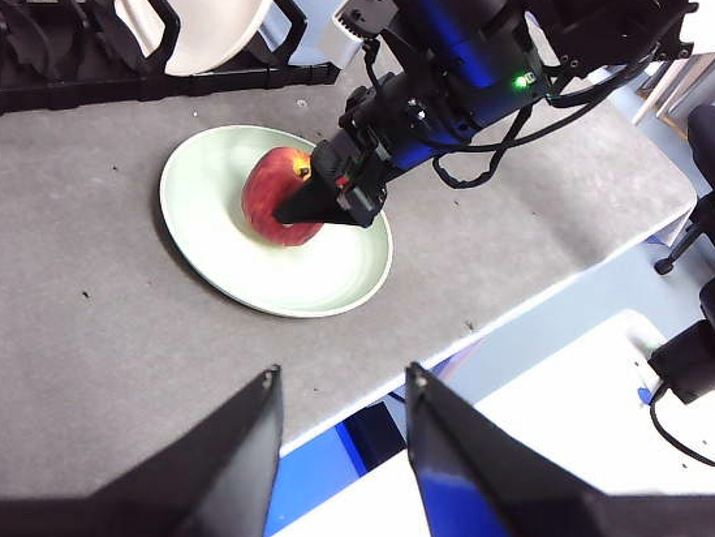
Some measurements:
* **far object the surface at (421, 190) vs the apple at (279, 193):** the surface at (421, 190)
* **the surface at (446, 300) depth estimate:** 0.543 metres
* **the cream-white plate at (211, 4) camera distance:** 0.521 metres
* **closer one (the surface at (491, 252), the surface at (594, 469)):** the surface at (594, 469)
